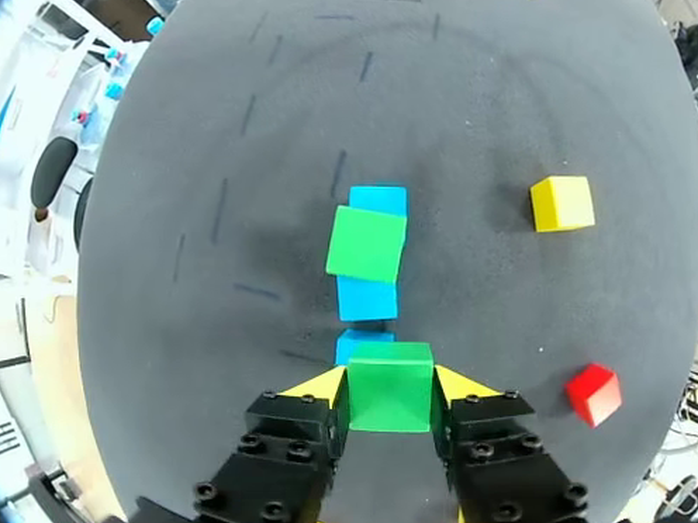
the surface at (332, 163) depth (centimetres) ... 19.0
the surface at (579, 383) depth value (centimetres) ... 14.8
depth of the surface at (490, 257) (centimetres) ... 17.1
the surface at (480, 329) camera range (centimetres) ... 17.1
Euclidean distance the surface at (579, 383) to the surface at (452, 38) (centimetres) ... 28.2
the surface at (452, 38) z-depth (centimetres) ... 17.8
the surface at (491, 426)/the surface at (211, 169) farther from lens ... surface at (211, 169)
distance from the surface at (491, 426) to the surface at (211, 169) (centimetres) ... 23.5
